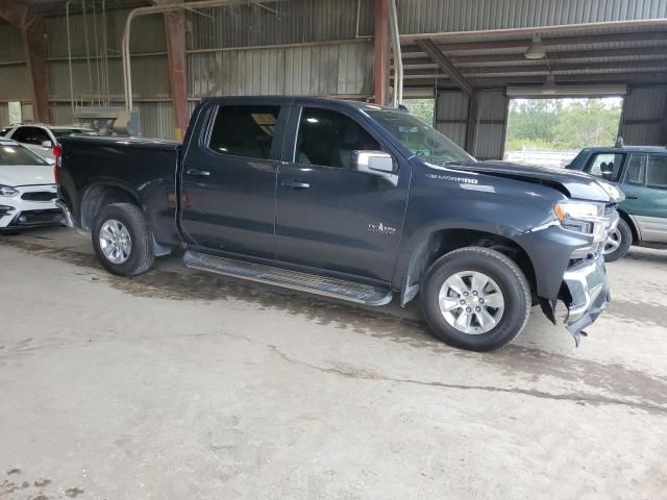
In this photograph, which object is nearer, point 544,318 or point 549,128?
point 544,318

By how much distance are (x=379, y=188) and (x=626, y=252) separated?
5.79 meters

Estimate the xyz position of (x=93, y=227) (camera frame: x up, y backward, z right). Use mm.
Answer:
(251, -5512, -2695)

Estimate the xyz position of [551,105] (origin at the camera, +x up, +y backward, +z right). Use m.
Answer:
(12.75, -43.41, 19.29)

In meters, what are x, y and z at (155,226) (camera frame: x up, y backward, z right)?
(0.24, -5.08, -1.84)

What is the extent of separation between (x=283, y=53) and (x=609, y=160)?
9.76m

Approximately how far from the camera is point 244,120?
4570mm

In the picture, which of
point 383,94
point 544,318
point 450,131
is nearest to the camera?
point 544,318

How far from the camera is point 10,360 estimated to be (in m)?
3.39

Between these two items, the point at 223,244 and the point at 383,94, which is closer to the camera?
the point at 223,244

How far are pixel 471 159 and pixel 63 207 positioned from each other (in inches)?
183

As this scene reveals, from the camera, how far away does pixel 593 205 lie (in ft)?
11.6

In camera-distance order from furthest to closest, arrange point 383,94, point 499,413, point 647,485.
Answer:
point 383,94 → point 499,413 → point 647,485

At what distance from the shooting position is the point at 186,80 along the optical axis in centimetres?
1523

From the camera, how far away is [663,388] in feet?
11.0

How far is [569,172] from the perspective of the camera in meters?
3.96

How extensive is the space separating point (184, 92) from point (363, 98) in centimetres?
566

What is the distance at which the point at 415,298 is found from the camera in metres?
5.14

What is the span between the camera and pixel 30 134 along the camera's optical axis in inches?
455

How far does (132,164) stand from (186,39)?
1203cm

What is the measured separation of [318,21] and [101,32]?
8.27 meters

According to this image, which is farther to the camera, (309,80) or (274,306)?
(309,80)

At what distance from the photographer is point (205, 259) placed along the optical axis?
492cm
